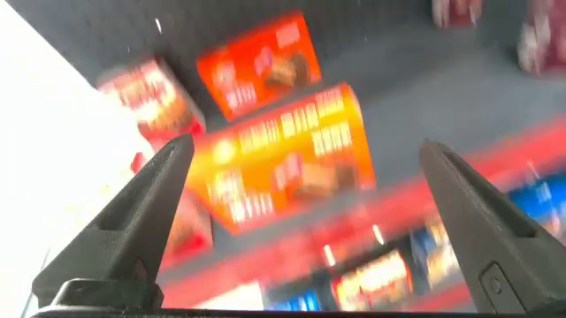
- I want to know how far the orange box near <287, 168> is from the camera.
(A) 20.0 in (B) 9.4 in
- B
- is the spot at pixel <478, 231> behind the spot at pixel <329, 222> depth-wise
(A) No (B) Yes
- A
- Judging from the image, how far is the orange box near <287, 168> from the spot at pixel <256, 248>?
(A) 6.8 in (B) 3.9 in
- B
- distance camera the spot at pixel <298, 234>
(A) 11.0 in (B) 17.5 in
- A
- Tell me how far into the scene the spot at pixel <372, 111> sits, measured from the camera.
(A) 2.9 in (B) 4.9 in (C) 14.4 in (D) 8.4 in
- C
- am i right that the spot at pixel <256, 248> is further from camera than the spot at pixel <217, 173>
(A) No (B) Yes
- B
